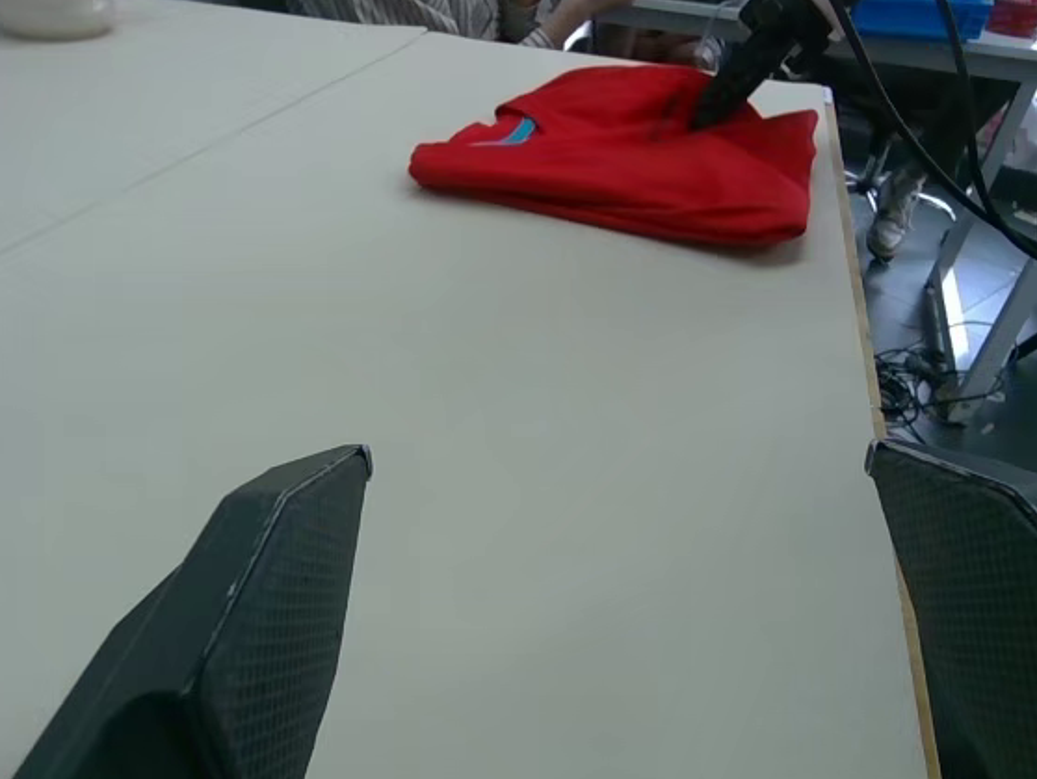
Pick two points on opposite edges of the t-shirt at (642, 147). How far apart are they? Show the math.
Actual size ≈ 22.0 cm
Edges: (492, 123), (809, 175)
Size in pixels = √((809 − 492)² + (175 − 123)²) = 321 px
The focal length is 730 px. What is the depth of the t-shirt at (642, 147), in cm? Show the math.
Distance from the camera = focal length × actual size ÷ size in pixels = 730 × 22.0 ÷ 321 = 50.0 cm
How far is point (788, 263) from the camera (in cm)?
38.9
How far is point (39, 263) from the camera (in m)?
0.34
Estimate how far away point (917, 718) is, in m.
0.18
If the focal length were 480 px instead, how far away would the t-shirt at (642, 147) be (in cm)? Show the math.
Distance from the camera = focal length × actual size ÷ size in pixels = 480 × 22.0 ÷ 321 = 32.9 cm
